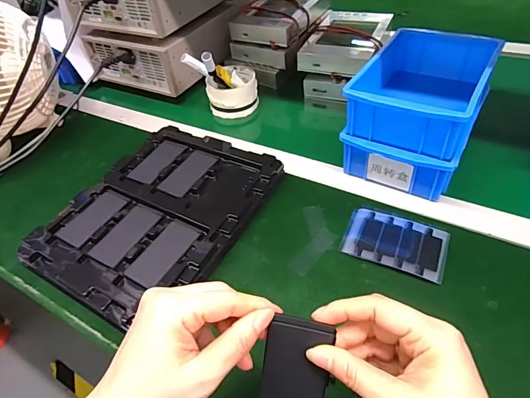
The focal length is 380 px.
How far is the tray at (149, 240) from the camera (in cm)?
47.9
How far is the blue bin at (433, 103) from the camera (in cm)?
48.0
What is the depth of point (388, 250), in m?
0.416
